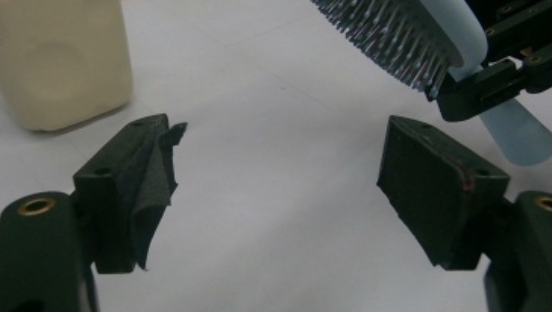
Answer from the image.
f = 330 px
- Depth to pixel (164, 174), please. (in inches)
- 4in
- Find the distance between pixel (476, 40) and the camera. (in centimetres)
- 15cm
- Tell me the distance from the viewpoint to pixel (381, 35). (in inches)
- 6in
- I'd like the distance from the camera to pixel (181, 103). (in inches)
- 10in
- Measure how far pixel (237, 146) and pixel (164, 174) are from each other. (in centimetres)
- 15cm
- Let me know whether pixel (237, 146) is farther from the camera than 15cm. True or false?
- True
